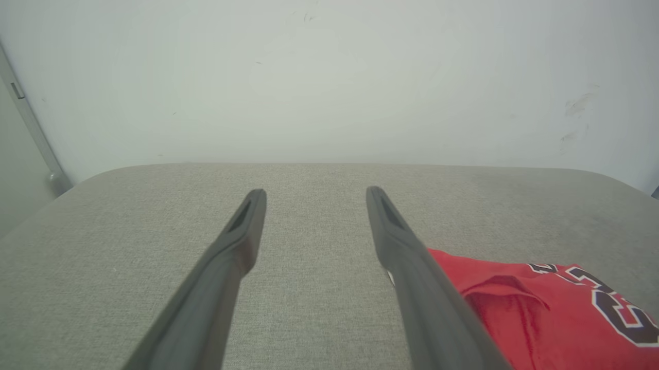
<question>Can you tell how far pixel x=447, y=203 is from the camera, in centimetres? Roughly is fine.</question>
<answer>38 centimetres</answer>
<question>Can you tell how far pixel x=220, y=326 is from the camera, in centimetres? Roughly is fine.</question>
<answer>6 centimetres</answer>
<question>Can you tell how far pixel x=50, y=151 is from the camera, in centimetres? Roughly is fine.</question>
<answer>64 centimetres</answer>
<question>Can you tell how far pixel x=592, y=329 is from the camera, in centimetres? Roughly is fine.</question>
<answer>17 centimetres</answer>
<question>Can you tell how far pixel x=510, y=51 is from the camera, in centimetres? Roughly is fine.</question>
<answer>58 centimetres</answer>
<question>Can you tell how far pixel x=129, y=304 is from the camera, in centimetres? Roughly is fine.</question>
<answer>22 centimetres</answer>
